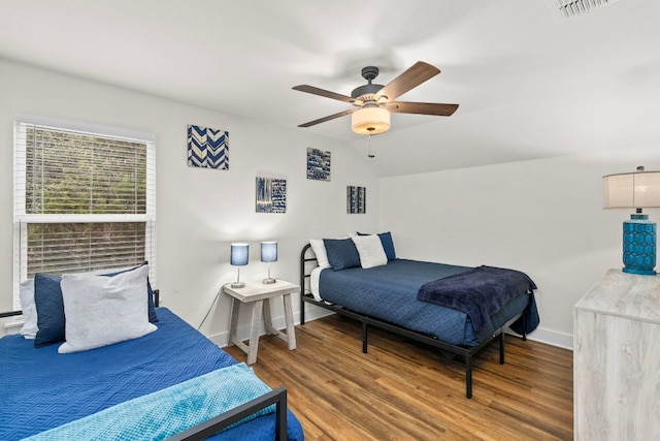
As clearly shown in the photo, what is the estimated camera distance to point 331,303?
11.7ft

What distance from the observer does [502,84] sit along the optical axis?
2.45 metres

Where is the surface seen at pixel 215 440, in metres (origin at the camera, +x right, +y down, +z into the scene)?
(-0.39, 0.74, 1.06)

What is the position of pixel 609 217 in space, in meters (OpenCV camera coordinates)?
(2.69, -0.03, 2.99)

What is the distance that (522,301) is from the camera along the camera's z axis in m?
3.20

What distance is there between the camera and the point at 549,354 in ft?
9.96

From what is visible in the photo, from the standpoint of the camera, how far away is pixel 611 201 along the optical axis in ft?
7.74

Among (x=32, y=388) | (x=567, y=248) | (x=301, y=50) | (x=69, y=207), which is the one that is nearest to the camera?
(x=32, y=388)

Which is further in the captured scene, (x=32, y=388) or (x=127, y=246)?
(x=127, y=246)

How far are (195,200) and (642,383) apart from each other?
3.32 meters

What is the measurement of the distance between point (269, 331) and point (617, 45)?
3666mm

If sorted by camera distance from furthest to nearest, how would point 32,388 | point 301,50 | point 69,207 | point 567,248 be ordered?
point 567,248
point 69,207
point 301,50
point 32,388

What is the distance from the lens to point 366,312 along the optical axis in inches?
124

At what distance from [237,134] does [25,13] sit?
180cm

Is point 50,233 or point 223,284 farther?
point 223,284

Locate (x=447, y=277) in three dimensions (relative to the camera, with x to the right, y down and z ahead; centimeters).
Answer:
(121, 59, 321)

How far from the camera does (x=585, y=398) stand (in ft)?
5.09

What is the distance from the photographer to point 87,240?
8.21 feet

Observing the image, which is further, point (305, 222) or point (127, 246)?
point (305, 222)

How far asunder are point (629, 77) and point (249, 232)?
3.48 metres

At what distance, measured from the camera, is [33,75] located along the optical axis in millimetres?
2262

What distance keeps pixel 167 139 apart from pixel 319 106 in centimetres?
145

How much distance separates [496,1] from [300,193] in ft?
9.00
